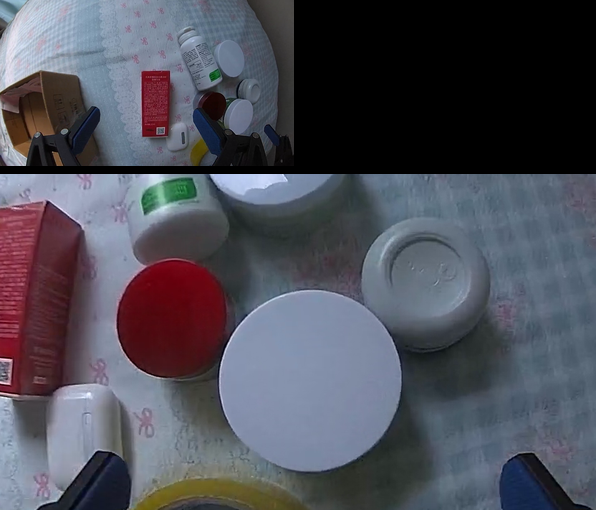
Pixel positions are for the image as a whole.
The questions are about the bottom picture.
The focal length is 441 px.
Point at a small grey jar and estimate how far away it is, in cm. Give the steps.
Position in the image: (424, 282)
Opposite edges: (384, 231), (469, 333)
Span in pixels = sqrt((469 - 384)^2 + (333 - 231)^2) = 133 px
Actual span: about 5.5 cm
Distance from the camera = focal length * actual span / span in pixels = 441 * 5.5 / 133 = 18.2 cm
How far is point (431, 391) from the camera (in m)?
0.201
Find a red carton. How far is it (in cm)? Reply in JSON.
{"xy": [28, 297], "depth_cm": 18.5}
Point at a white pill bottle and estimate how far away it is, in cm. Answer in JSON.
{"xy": [164, 177], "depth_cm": 18.4}
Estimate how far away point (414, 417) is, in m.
0.199
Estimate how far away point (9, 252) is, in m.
0.187
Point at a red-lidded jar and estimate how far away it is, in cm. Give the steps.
Position in the image: (172, 315)
Opposite edges: (168, 378), (176, 258)
Span in pixels = sqrt((176 - 168)^2 + (378 - 258)^2) = 120 px
Actual span: about 5.1 cm
Distance from the camera = focal length * actual span / span in pixels = 441 * 5.1 / 120 = 18.7 cm
